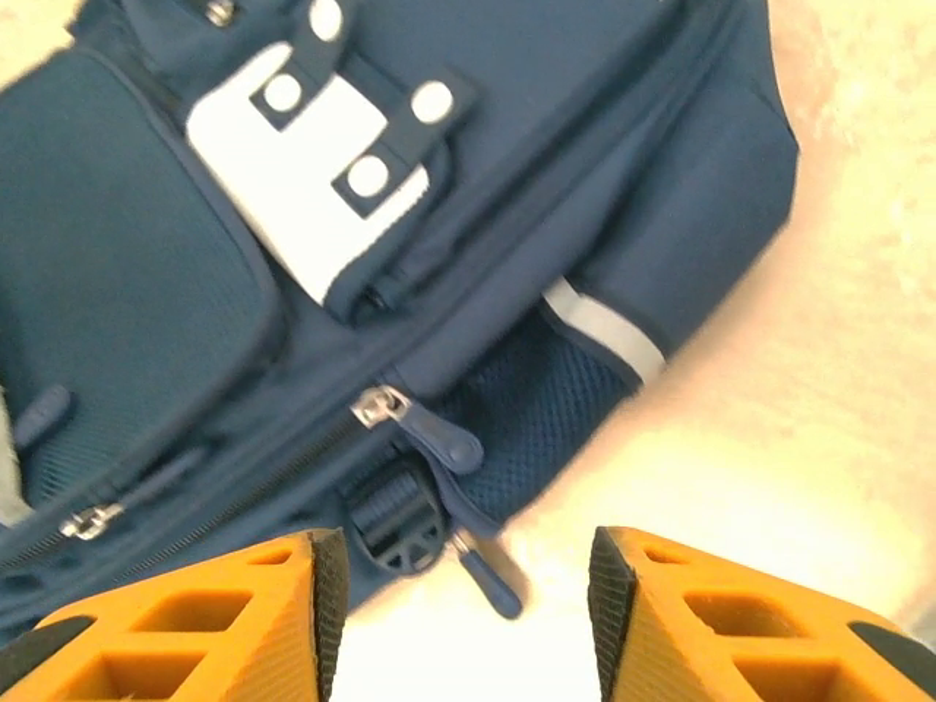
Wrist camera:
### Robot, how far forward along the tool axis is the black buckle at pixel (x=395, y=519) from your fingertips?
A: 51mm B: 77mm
B

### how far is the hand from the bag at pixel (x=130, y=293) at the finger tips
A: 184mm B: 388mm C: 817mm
A

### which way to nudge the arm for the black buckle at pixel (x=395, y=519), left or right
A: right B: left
B

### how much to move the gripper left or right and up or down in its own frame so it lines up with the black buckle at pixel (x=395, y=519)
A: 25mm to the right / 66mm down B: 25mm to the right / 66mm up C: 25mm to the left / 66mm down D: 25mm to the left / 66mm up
C

